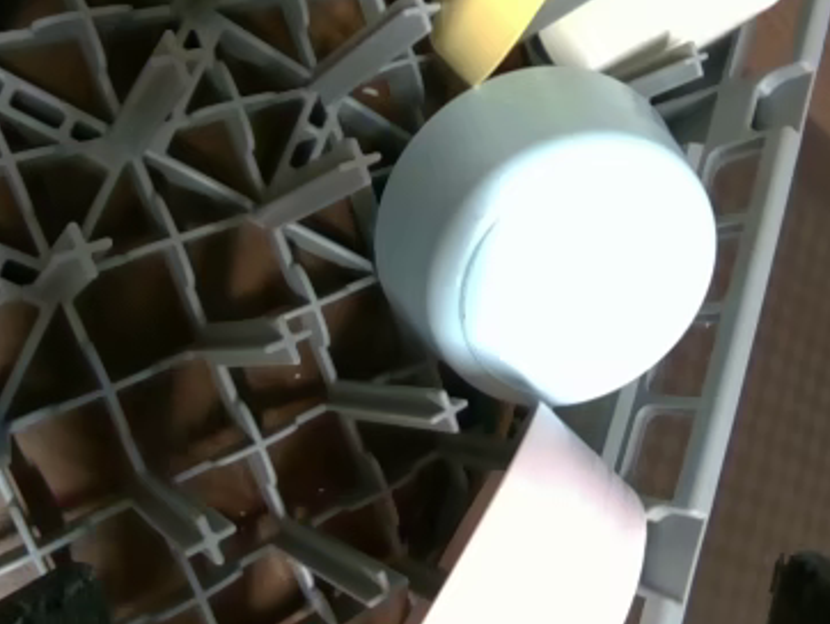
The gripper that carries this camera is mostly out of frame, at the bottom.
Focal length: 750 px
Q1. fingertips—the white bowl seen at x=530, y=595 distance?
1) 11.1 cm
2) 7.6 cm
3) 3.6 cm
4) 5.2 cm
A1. 1)

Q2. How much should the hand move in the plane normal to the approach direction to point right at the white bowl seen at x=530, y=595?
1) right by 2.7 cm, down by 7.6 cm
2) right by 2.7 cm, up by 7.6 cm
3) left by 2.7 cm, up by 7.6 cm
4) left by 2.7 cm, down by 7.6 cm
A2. 1)

